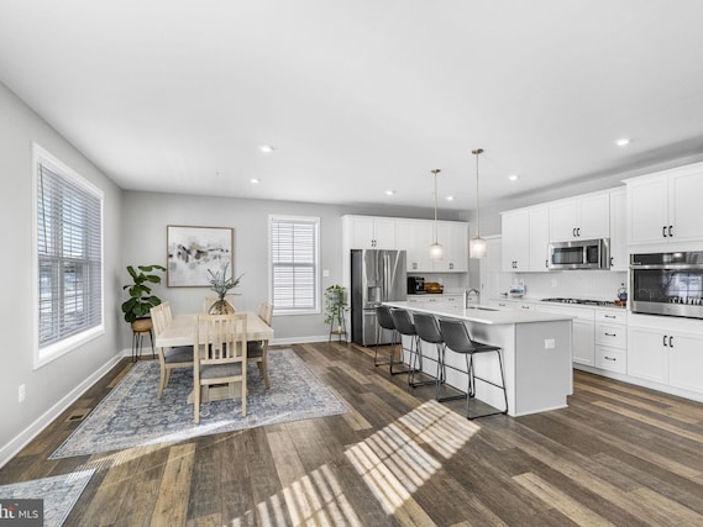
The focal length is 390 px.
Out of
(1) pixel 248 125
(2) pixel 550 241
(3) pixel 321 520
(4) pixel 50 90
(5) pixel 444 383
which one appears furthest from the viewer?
(2) pixel 550 241

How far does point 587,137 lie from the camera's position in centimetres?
368

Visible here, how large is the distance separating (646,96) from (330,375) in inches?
160

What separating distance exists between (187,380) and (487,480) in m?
3.59

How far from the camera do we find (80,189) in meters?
4.23

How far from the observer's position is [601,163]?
14.9 ft

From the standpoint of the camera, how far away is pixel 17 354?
9.31 feet

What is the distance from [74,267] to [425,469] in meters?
3.96

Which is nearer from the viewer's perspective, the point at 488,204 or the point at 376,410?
the point at 376,410

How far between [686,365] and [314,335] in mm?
5124

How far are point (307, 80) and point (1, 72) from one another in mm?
1965

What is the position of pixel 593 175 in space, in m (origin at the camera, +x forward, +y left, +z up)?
(5.09, -3.19, 1.15)

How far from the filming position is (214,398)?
3.94 meters

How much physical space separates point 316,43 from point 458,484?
108 inches

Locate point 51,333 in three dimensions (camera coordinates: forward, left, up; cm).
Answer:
(354, 273, -64)

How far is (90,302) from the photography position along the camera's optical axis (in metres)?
4.61

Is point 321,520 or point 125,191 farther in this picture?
point 125,191

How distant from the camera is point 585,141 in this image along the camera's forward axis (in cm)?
379

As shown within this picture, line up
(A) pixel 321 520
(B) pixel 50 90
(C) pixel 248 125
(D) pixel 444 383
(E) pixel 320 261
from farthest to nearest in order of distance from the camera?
(E) pixel 320 261 → (D) pixel 444 383 → (C) pixel 248 125 → (B) pixel 50 90 → (A) pixel 321 520

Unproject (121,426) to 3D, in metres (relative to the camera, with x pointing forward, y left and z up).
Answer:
(3.25, 1.92, -1.37)

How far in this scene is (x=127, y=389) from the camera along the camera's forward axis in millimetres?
4254

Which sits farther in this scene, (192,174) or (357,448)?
(192,174)

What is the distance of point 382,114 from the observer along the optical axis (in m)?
3.19
